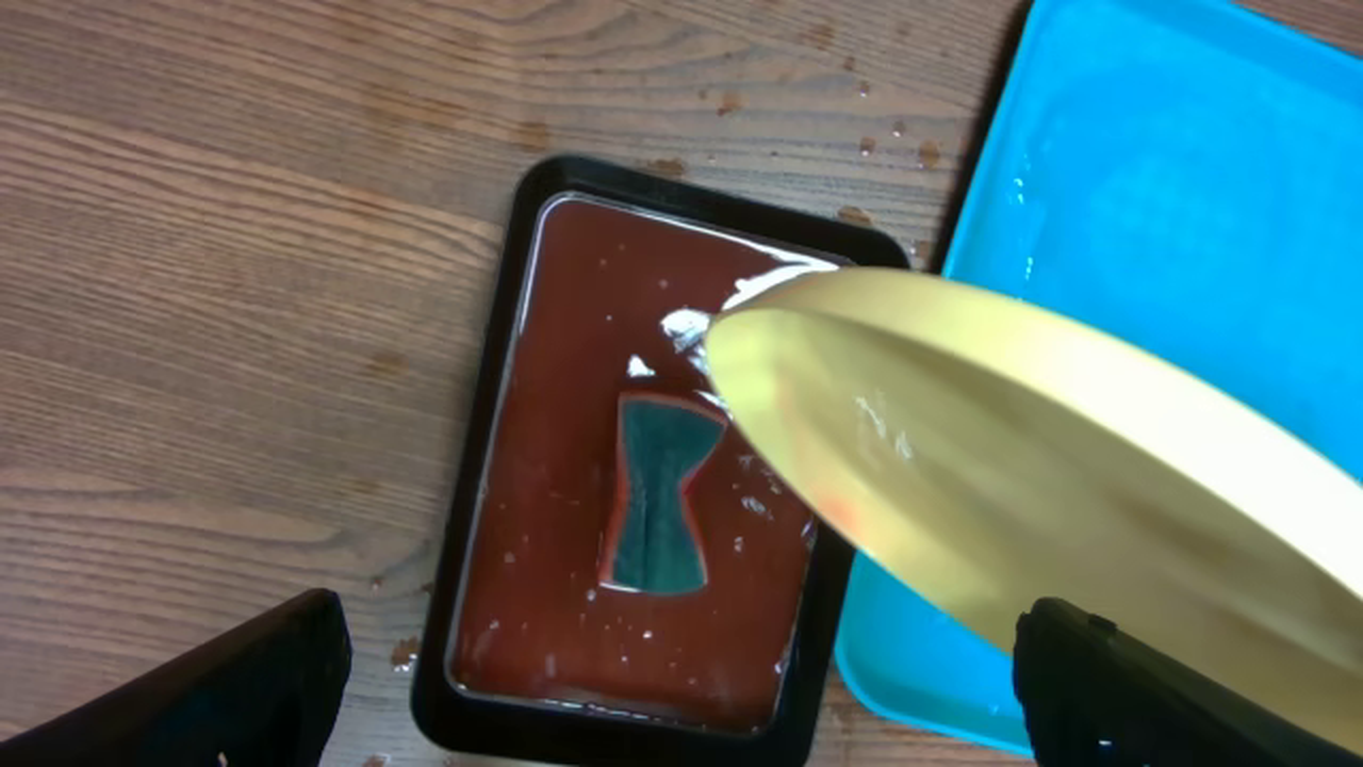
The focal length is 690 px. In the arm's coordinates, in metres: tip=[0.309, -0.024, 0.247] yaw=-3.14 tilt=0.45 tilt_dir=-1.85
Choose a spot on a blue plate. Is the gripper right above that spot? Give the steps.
Blue plate: at (1161, 216)
Going straight down, the gripper lands at: (615, 445)
Error right in the picture ~ 0.299 m
Error up in the picture ~ 0.125 m
Picture right, in the arm's axes = (cos(yaw), sin(yaw)) = (cos(-3.14), sin(-3.14)) = (-1.000, -0.002)
Picture up, in the arm's axes = (-sin(yaw), cos(yaw)) = (0.002, -1.000)
Move = error right * picture right + error up * picture up = 0.299 * (-1.000, -0.002) + 0.125 * (0.002, -1.000) = (-0.299, -0.126) m
New position = tip + move = (0.309, -0.024) + (-0.299, -0.126) = (0.010, -0.150) m
Distance to move = sqrt((-0.299)**2 + (-0.126)**2) = 0.324 m
Lined up (within 0.02 m)? 0.324 >= 0.02, so no
